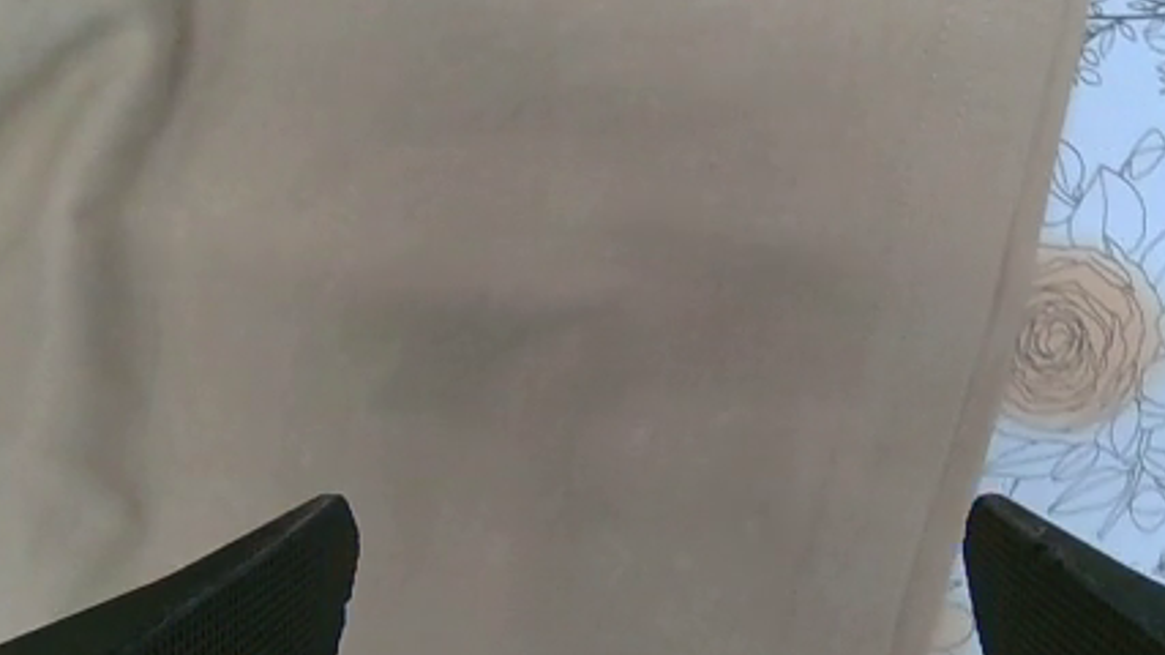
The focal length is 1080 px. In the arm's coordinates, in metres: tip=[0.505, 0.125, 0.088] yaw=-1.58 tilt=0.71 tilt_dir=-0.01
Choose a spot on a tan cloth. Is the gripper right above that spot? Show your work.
Tan cloth: pixel (506, 129)
Spot straight below the gripper: (661, 417)
Gap right in the picture ≈ -0.030 m
Gap up in the picture ≈ 0.058 m
Picture right, in the arm's axes = (cos(yaw), sin(yaw)) = (cos(-1.58), sin(-1.58)) = (-0.009, -1.000)
Picture up, in the arm's axes = (-sin(yaw), cos(yaw)) = (1.000, -0.009)
Move = gap right * picture right + gap up * picture up = -0.030 * (-0.009, -1.000) + 0.058 * (1.000, -0.009) = (0.058, 0.029) m
Goal = tip + move = (0.505, 0.125) + (0.058, 0.029) = (0.563, 0.154) m
Distance to move = sqrt(0.058^2 + 0.029^2) = 0.065 m
Lined up (within 0.02 m)? 0.065 >= 0.02, so no
